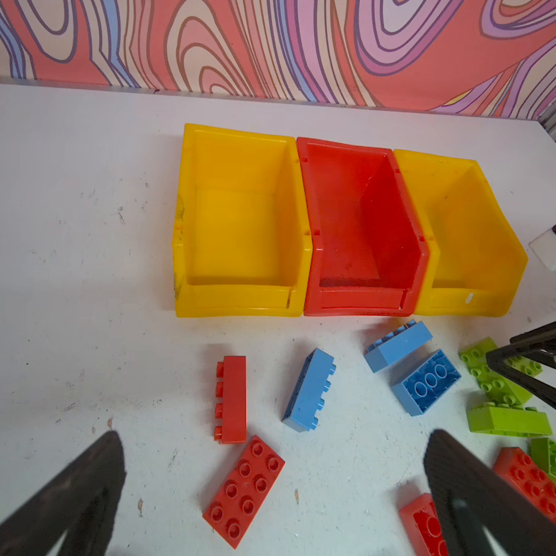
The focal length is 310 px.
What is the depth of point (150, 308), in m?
0.307
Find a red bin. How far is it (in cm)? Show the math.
Location: (391, 216)
Endpoints: (361, 147), (368, 315)
Size in pixels = √((368 - 361)² + (315 - 147)²) = 168 px
Actual size ≈ 18.3 cm
Depth = focal length × actual size / size in pixels = 310 × 18.3 / 168 = 33.8 cm
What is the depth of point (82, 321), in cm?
28.9
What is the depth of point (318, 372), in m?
0.279
